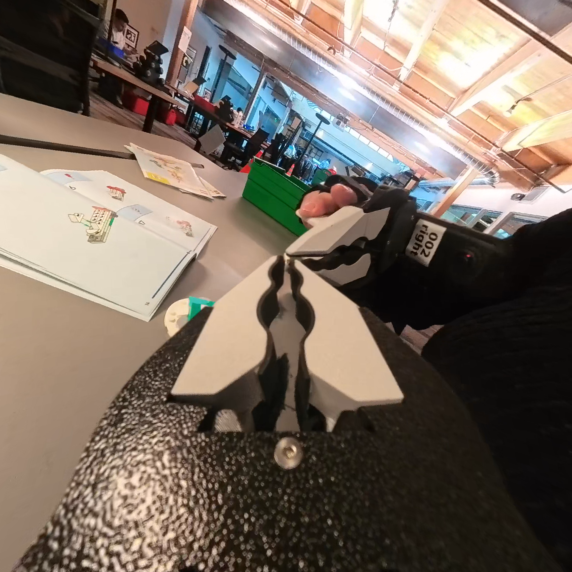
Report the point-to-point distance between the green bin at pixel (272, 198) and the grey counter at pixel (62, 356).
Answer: ~55.2 centimetres
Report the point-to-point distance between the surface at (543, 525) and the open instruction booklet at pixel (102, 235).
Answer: ~33.3 centimetres
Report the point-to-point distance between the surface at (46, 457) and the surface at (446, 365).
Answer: ~28.3 centimetres
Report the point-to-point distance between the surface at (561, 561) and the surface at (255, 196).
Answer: ~66.6 centimetres
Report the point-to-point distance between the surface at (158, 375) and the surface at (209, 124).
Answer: ~545.7 centimetres
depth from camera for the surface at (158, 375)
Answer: ~6.9 centimetres
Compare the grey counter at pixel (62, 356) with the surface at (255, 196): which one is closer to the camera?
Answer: the grey counter at pixel (62, 356)
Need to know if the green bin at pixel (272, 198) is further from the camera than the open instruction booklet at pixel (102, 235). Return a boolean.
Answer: true
